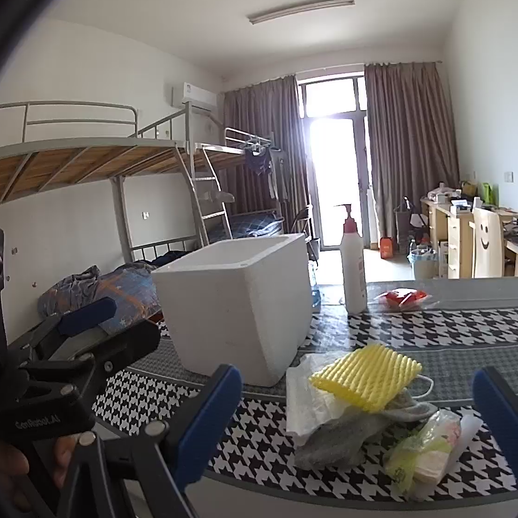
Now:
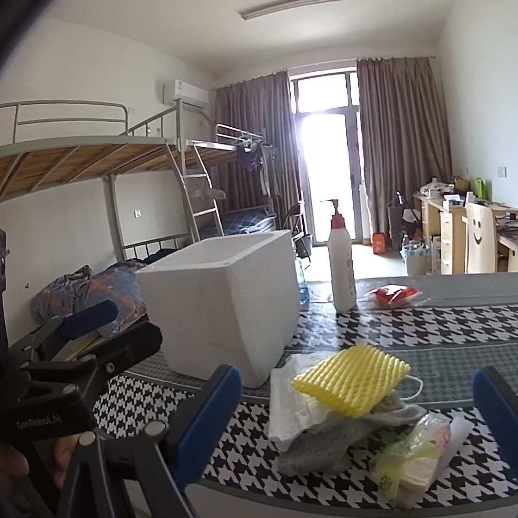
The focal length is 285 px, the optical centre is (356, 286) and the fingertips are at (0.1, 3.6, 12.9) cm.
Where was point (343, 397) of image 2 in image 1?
[360, 393]
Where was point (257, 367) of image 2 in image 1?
[271, 366]
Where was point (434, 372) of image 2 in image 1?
[444, 372]
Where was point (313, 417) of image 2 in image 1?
[330, 412]
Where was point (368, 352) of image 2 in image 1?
[382, 352]
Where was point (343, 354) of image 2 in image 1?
[358, 353]
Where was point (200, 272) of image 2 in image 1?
[219, 273]
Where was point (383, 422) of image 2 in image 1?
[397, 418]
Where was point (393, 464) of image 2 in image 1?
[407, 457]
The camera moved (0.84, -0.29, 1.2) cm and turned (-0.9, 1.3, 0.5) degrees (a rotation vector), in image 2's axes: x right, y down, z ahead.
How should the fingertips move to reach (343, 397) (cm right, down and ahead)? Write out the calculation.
Match in image 1: (360, 393)
Lens distortion: too large to triangulate
Estimated depth ≈ 19.9 cm
Right of the camera ≈ -1.0 cm
Down from the camera ≈ 8.2 cm
From the fingertips = (right, down, depth) - fingertips = (-1.0, 8.2, 19.9) - (0.1, 3.6, 12.9) = (-1.1, 4.6, 7.0) cm
Between the fingers? no
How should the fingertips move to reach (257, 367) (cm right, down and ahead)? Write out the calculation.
Match in image 1: (271, 366)
Lens distortion: small
With the camera's turn undone = (271, 366) rotated by (0.9, -1.3, -0.5) degrees = (265, 363)
Disparity in x = 265 - 257 = 8 px, too small to triangulate
Estimated depth ≈ 30.8 cm
Right of the camera ≈ -11.6 cm
Down from the camera ≈ 9.4 cm
From the fingertips = (right, down, depth) - fingertips = (-11.6, 9.4, 30.8) - (0.1, 3.6, 12.9) = (-11.7, 5.8, 17.9) cm
Between the fingers? no
